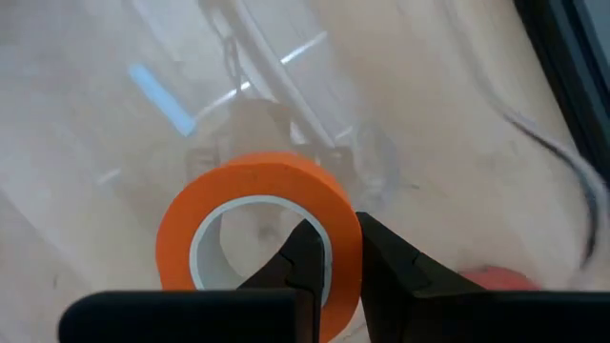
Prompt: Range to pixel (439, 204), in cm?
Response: 20.2

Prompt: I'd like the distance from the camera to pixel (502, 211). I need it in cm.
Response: 20.9

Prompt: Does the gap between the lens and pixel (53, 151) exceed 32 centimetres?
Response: no

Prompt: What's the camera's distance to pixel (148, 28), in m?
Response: 0.167

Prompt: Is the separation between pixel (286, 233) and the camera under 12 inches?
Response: yes

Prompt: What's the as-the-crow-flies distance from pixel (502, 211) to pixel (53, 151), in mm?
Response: 280

